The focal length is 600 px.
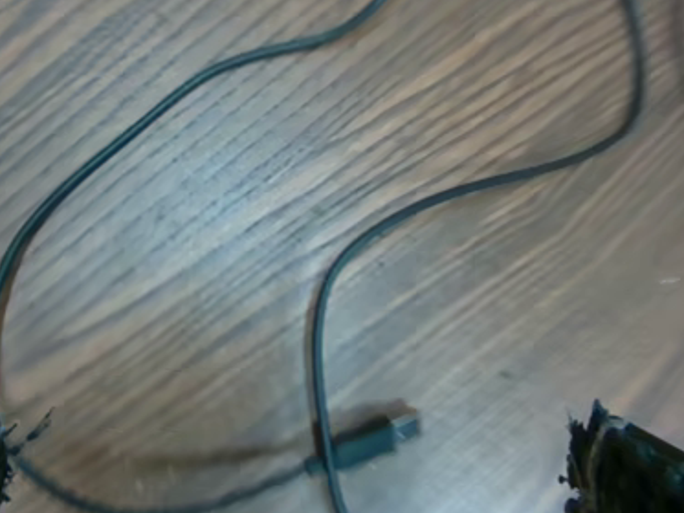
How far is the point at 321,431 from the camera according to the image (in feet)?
0.790

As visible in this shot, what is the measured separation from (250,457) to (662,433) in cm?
17.9

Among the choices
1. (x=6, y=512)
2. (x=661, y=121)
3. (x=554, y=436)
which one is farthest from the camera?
(x=661, y=121)

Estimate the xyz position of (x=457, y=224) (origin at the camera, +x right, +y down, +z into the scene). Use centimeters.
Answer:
(4.9, -1.4, 26.1)

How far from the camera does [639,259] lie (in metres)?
0.277

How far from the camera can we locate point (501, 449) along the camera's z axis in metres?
0.256

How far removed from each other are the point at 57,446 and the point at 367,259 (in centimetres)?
14.1

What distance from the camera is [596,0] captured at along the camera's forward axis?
0.938 feet

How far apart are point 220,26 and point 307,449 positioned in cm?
17.9

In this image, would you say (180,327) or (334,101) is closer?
(180,327)

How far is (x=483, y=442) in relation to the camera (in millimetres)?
254

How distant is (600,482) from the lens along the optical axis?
3.71 inches

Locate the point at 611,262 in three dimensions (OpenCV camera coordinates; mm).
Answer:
(120, 2, 274)

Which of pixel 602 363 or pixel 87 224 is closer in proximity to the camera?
pixel 87 224

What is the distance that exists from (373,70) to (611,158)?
0.384ft

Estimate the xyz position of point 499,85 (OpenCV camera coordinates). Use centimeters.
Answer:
(7.1, -7.8, 27.1)

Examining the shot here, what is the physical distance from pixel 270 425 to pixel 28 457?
0.091m

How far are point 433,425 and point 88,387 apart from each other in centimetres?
13.8

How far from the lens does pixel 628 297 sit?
27.4 cm

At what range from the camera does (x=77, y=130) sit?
231mm

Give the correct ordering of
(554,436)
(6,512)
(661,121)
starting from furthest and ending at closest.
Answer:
1. (661,121)
2. (554,436)
3. (6,512)

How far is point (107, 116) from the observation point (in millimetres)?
234
